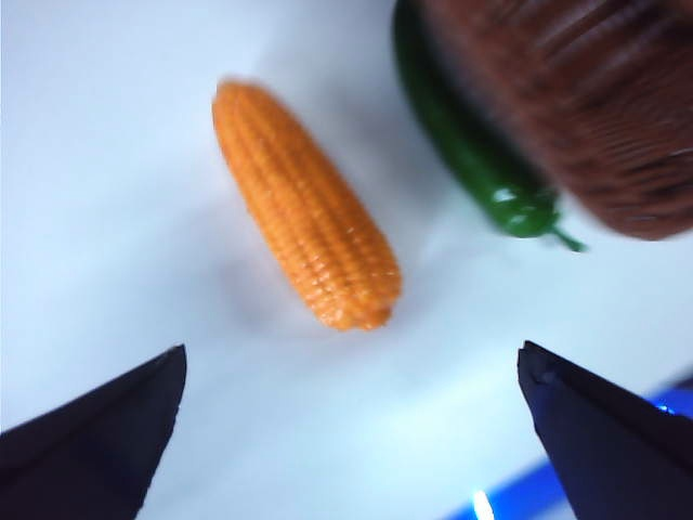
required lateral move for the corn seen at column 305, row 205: Left
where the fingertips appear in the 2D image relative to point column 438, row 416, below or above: Above
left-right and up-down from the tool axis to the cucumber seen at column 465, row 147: Right 0.053m, up 0.040m
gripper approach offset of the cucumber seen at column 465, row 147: 0.125m
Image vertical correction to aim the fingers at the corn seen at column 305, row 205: Up
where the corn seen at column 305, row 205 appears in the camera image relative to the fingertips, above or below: Above
